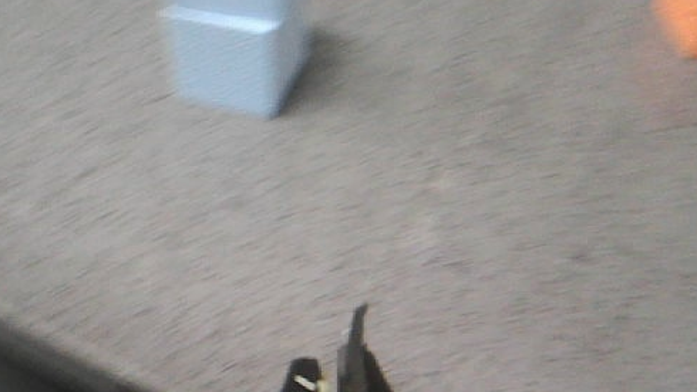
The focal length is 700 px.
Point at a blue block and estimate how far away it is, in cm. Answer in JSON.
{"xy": [235, 63], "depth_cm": 38.0}
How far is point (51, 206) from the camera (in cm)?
35.6
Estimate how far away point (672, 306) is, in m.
0.327
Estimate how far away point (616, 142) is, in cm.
39.6
